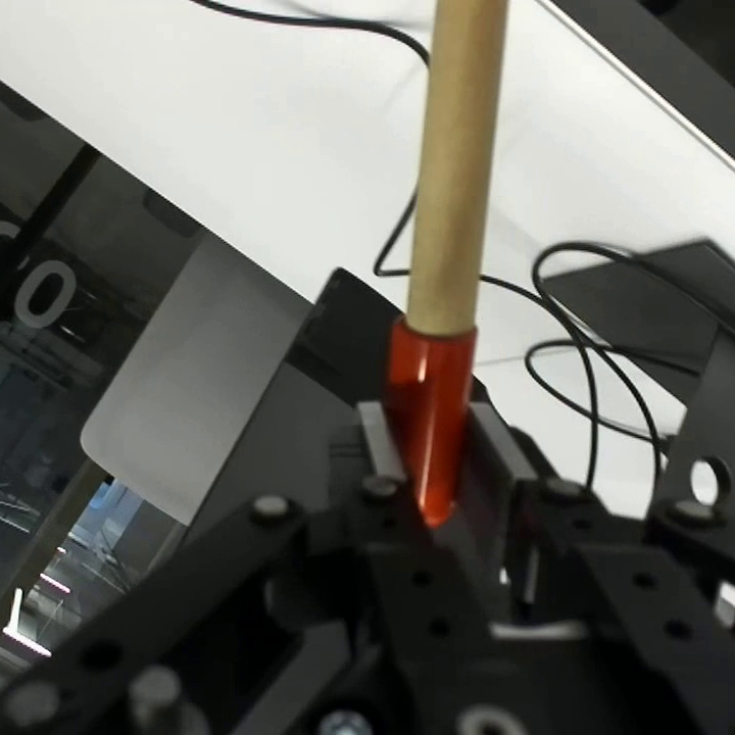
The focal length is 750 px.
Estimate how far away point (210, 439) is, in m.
1.411
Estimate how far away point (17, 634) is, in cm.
502.5
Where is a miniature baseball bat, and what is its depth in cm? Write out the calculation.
Pixel: (454, 164)
Edges: (411, 258), (480, 264)
Span in the image = √((480 - 411)² + (264 - 258)²) = 69 px
True span ≈ 1.4 cm
Depth = focal length × true span / span in the image = 750 × 1.4 / 69 = 15.2 cm
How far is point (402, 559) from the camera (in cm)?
10.1
